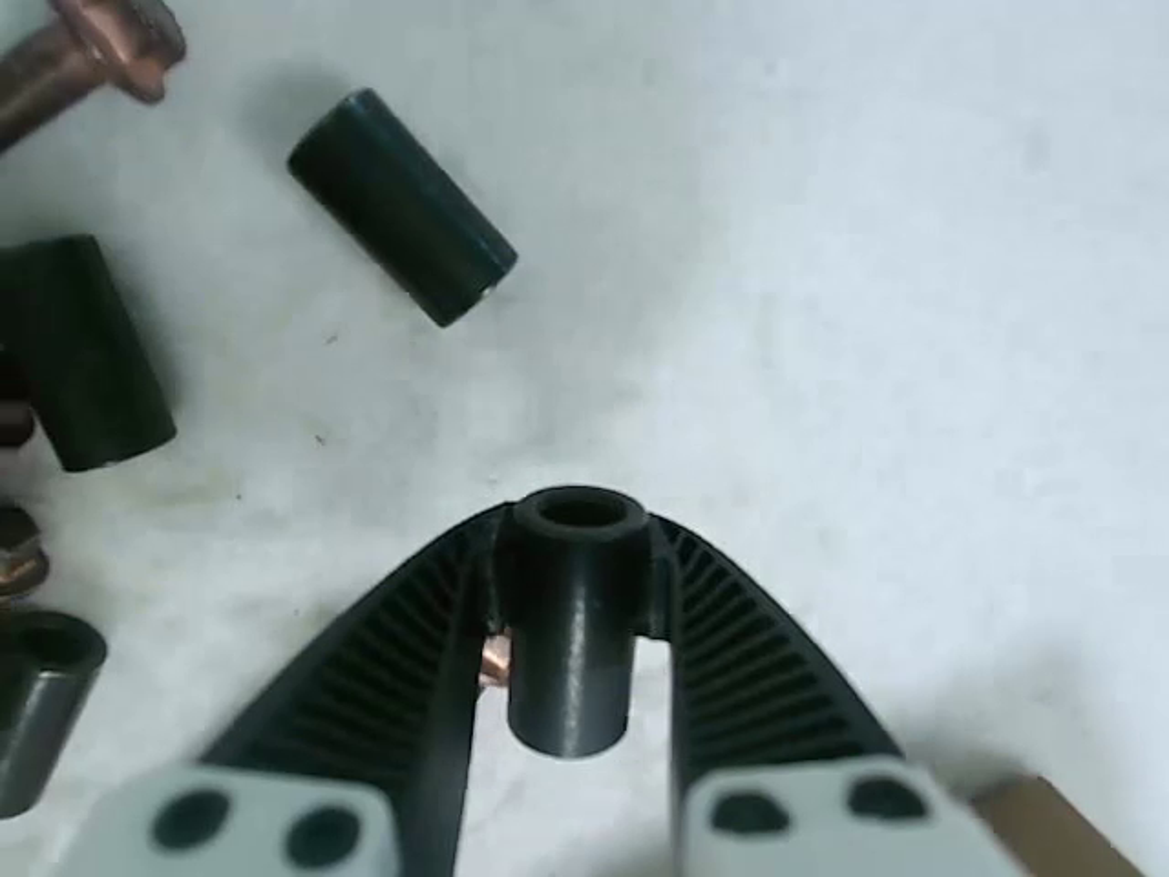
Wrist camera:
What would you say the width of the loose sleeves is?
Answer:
0.018 m
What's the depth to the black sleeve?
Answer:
0.119 m
